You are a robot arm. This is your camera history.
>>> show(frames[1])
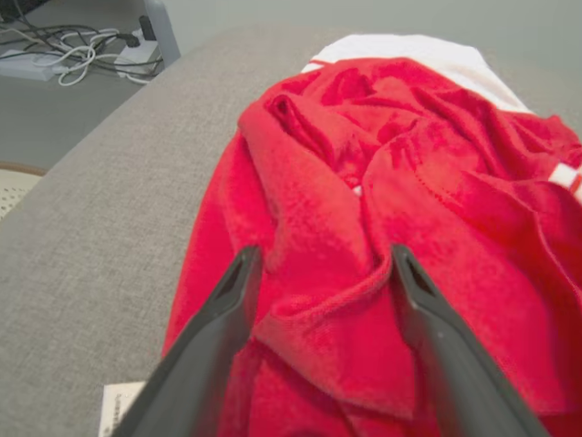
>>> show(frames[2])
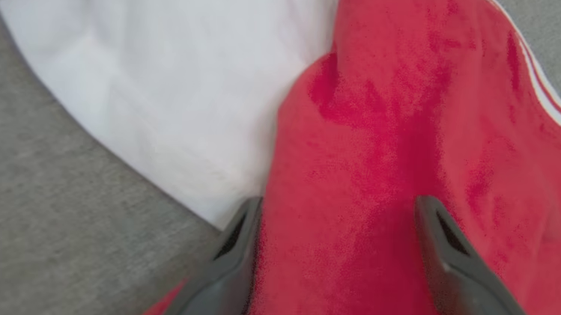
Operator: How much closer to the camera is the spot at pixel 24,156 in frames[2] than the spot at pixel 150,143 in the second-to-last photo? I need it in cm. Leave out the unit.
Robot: 11.1
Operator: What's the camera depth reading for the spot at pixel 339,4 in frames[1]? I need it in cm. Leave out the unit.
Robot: 52.7
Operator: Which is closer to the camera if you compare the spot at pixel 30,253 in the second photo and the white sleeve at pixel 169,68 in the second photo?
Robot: spot at pixel 30,253 in the second photo
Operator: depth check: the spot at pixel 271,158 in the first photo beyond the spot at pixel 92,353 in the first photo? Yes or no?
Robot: no
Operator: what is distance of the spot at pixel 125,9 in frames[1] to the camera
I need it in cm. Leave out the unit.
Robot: 121.6
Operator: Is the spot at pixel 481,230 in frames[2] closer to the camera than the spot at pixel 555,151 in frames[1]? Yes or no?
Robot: yes
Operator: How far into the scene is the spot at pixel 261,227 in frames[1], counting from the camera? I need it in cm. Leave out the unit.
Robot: 11.3
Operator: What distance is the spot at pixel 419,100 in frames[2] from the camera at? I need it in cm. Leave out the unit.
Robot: 12.0
